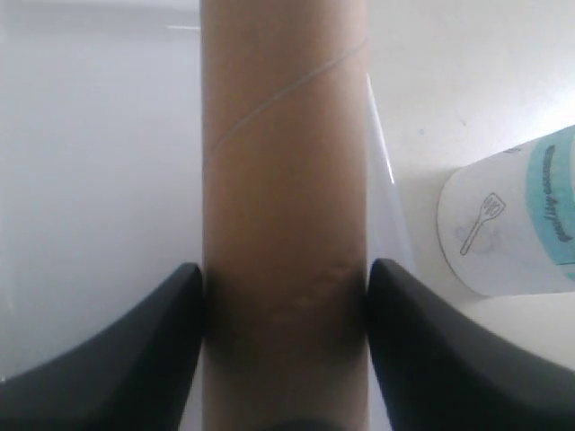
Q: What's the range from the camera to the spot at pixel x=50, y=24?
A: 7.0 inches
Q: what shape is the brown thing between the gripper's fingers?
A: it's a long, straight cylinder.
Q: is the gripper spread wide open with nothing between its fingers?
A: no, its fingers are on either side of a brown object.
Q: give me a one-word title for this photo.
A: cardboard
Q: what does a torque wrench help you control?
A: how tightly a bolt is turned
